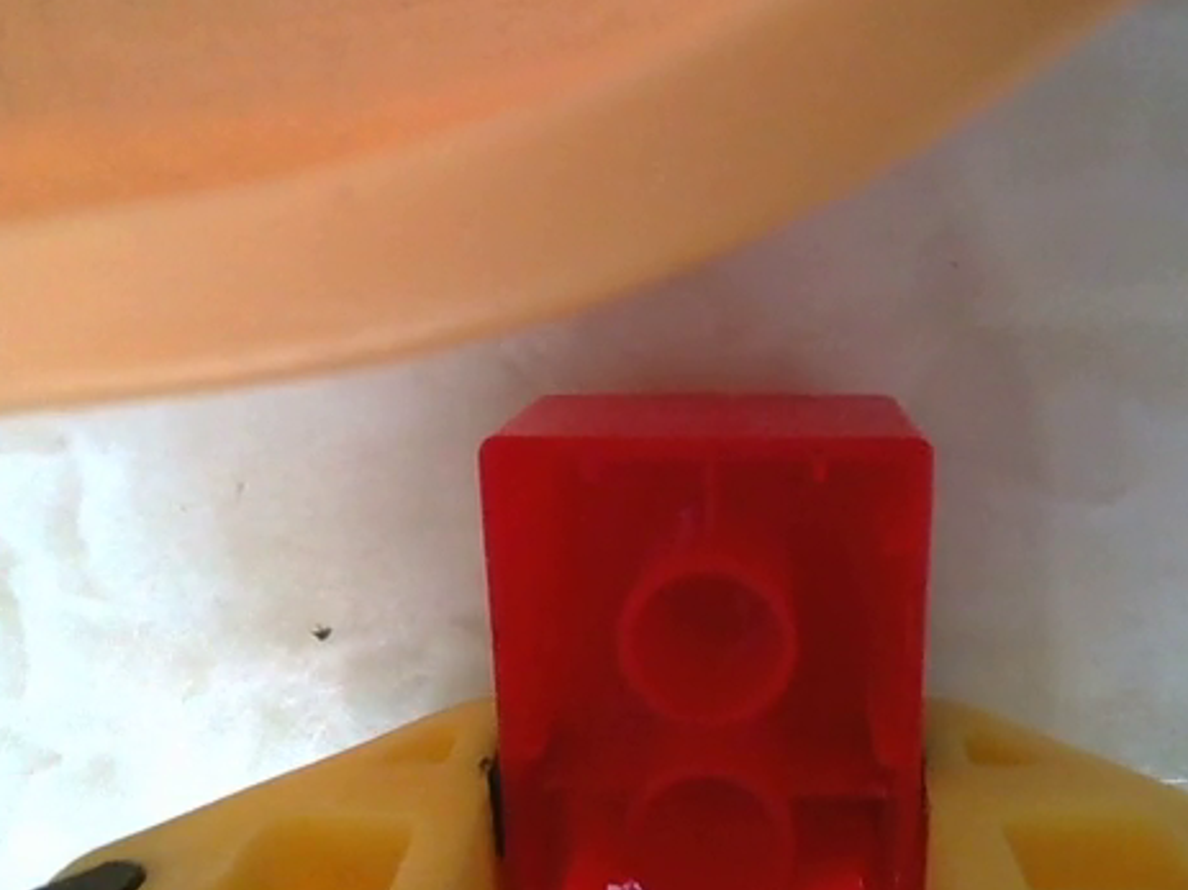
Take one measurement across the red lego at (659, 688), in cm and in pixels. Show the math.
Physical size: about 3.2 cm
Edge pixels: (496, 688), (922, 688)
Apparent size = 922 - 496 = 426 px
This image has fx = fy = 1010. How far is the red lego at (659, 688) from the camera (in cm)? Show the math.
Depth = focal length * physical size / apparent size = 1010 * 3.2 / 426 = 7.6 cm
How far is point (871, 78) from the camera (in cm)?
8.7
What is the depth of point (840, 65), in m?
0.09
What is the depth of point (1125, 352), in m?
0.09
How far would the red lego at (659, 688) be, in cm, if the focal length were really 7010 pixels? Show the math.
Depth = focal length * physical size / apparent size = 7010 * 3.2 / 426 = 52.7 cm
